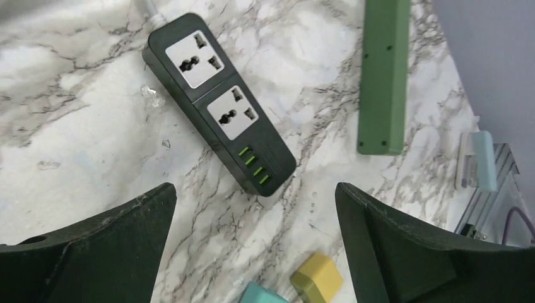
Operator: If your gaze crosses the photo side to side and lands on the green power strip at (385, 52) earlier than the black power strip at (184, 56), which edge is it heading toward, left or right?
Robot: Left
Operator: A speaker who always confuses left and right asks for 'the left one' of the black power strip at (184, 56) and the green power strip at (385, 52) in this picture. Which do they actually want, the black power strip at (184, 56) or the green power strip at (385, 52)?
Robot: The green power strip
Operator: If the green power strip at (385, 52) and the black power strip at (184, 56) were slid sideways until both sat on one line of sight from the camera, which would be hidden behind the other, the green power strip at (385, 52) or the black power strip at (184, 56)?
Robot: The green power strip
